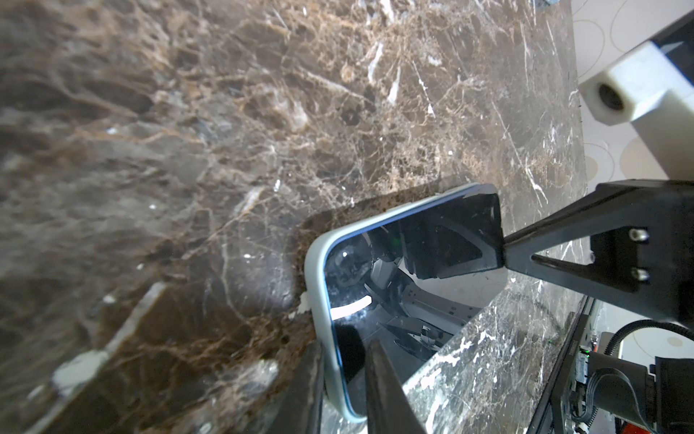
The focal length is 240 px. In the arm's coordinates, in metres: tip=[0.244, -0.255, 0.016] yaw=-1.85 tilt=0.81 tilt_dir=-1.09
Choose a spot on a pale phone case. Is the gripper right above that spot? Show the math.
Pale phone case: pixel (315, 286)
Spot straight below the gripper: (341, 357)
Gap right in the image: about -0.012 m
Gap up in the image: about 0.027 m
Image right, in the arm's axes = (cos(yaw), sin(yaw)) = (cos(-1.85), sin(-1.85)) = (-0.276, -0.961)
Image up, in the arm's axes = (-sin(yaw), cos(yaw)) = (0.961, -0.276)
Move = gap right * image right + gap up * image up = -0.012 * (-0.276, -0.961) + 0.027 * (0.961, -0.276) = (0.029, 0.004) m
Target = tip + move = (0.244, -0.255) + (0.029, 0.004) = (0.273, -0.251) m
Distance to move = sqrt(0.029^2 + 0.004^2) = 0.029 m
Lined up (within 0.02 m)? 0.029 >= 0.02, so no
